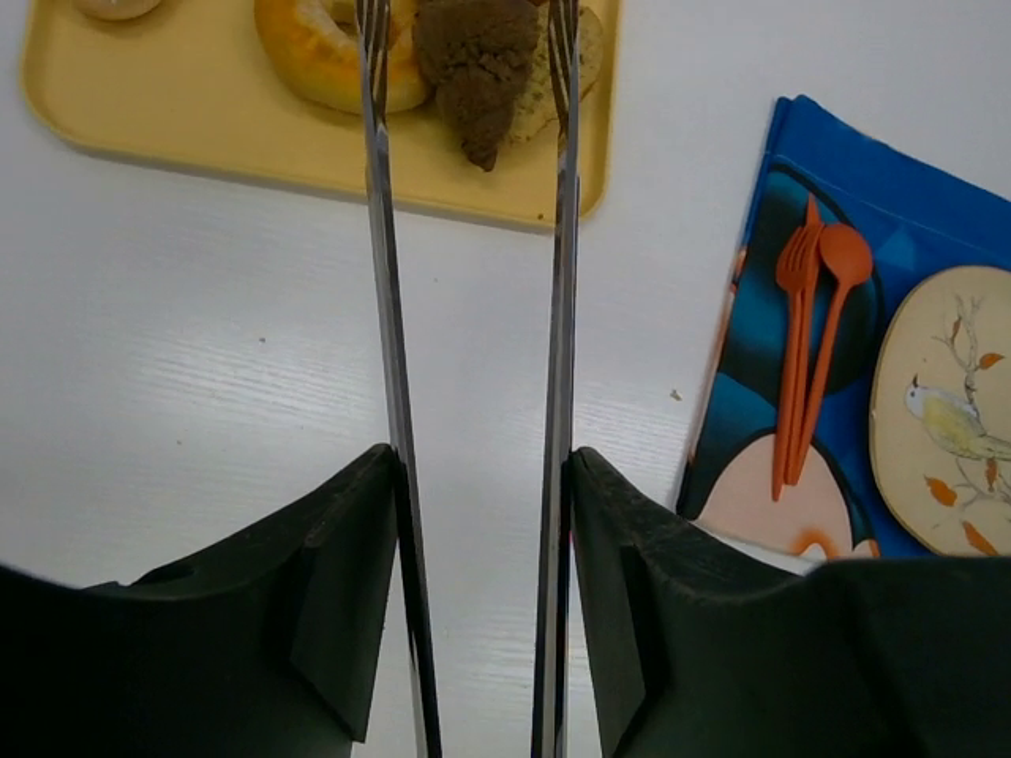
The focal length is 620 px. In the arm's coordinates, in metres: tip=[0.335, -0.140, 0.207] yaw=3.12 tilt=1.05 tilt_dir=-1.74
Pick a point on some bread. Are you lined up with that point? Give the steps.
Bread: pixel (534, 106)
Going straight down, the gripper lands at: (416, 467)
Error right in the picture: about 0.060 m
Error up in the picture: about 0.198 m
Picture right, in the arm's axes = (cos(yaw), sin(yaw)) = (cos(3.12), sin(3.12)) = (-1.000, 0.022)
Picture up, in the arm's axes = (-sin(yaw), cos(yaw)) = (-0.022, -1.000)
Move = error right * picture right + error up * picture up = 0.060 * (-1.000, 0.022) + 0.198 * (-0.022, -1.000) = (-0.064, -0.197) m
Target = tip + move = (0.335, -0.140) + (-0.064, -0.197) = (0.271, -0.337) m
Distance to move = sqrt((-0.064)^2 + (-0.197)^2) = 0.207 m
Lined up (within 0.02 m)? 0.207 >= 0.02, so no
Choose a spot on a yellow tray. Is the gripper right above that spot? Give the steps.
Yellow tray: pixel (174, 86)
Going straight down, the gripper lands at: (416, 467)
Error right in the picture: about -0.131 m
Error up in the picture: about 0.201 m
Picture right, in the arm's axes = (cos(yaw), sin(yaw)) = (cos(3.12), sin(3.12)) = (-1.000, 0.022)
Picture up, in the arm's axes = (-sin(yaw), cos(yaw)) = (-0.022, -1.000)
Move = error right * picture right + error up * picture up = -0.131 * (-1.000, 0.022) + 0.201 * (-0.022, -1.000) = (0.127, -0.204) m
Target = tip + move = (0.335, -0.140) + (0.127, -0.204) = (0.462, -0.344) m
Distance to move = sqrt(0.127^2 + (-0.204)^2) = 0.240 m
Lined up (within 0.02 m)? 0.240 >= 0.02, so no
